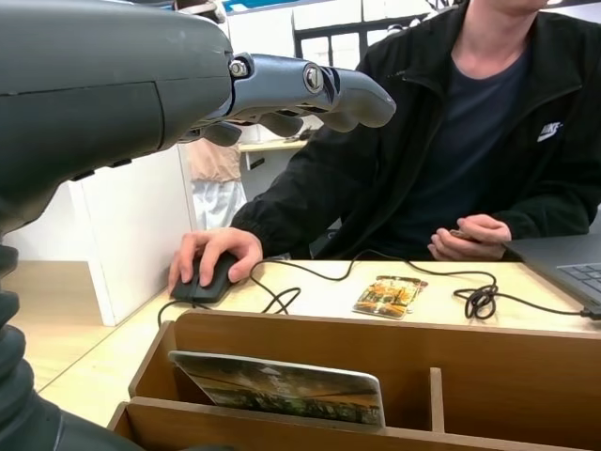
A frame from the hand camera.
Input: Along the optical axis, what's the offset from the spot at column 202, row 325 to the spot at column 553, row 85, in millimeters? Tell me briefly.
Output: 530 millimetres.
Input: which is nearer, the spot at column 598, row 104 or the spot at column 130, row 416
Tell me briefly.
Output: Looks like the spot at column 130, row 416.
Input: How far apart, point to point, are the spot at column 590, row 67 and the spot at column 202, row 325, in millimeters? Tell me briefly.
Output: 796 millimetres
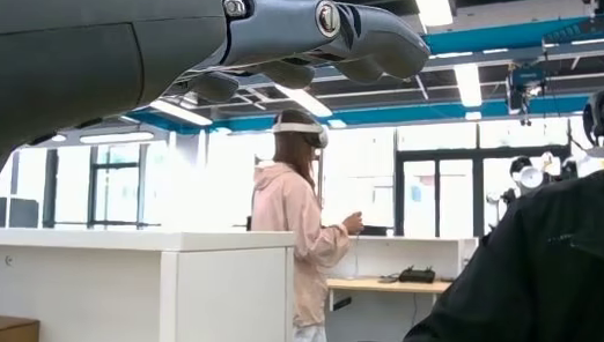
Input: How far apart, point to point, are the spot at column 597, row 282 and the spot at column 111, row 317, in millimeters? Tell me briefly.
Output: 662 millimetres
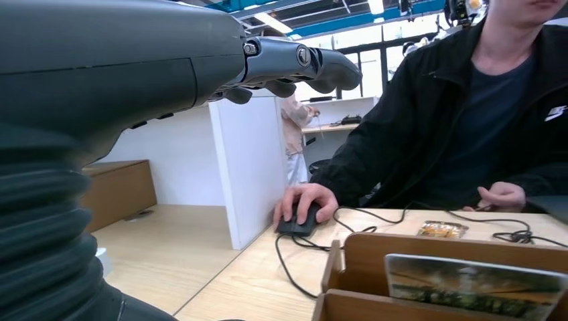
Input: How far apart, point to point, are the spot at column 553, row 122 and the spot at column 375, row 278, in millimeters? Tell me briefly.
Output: 749 millimetres
